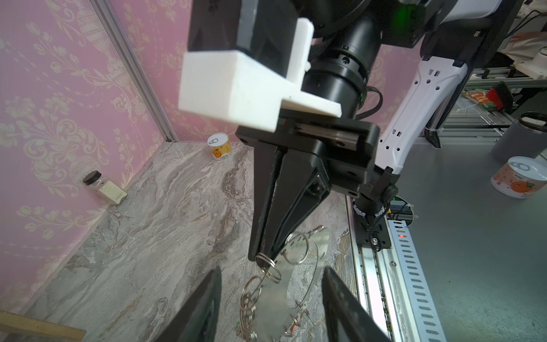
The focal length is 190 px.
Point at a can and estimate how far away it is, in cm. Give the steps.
Location: (219, 143)
Edge pixels: (215, 134), (226, 157)
Size in the image = √((226 − 215)² + (157 − 134)²) = 25 px
Real size ≈ 8.8 cm
Depth = focal length × real size / size in the image = 190 × 8.8 / 25 = 66.9 cm
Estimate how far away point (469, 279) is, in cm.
37.0
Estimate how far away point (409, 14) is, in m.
0.148
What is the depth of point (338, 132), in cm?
12.3
